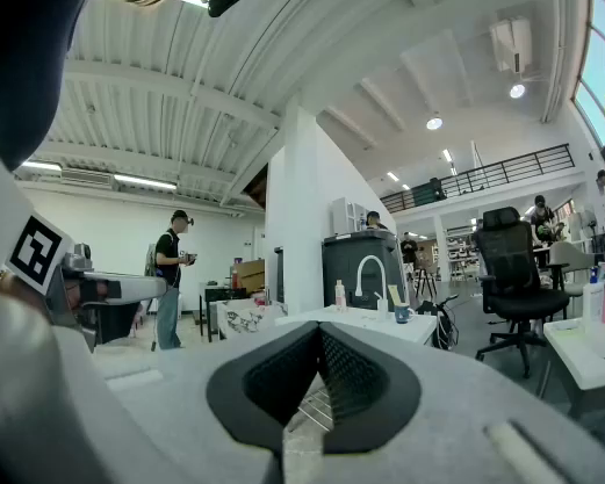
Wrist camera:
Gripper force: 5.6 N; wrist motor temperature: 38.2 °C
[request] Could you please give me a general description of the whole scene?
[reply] The photo shows a bright, white-walled indoor workspace with a high ceiling and an upper level behind a railing. A dark gripper is in the foreground, with a white table holding a curved white faucet and small items just beyond it. Several people are around the room, along with chairs, desks and boxes.
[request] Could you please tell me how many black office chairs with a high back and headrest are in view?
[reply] There is one black office chair with a high back and headrest.
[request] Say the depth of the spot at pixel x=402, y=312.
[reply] 2.4 feet.
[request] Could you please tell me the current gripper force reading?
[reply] 5.6 N
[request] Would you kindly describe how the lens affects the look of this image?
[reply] Strong wide-angle, fisheye-like distortion.
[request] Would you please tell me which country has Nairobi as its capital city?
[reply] Kenya
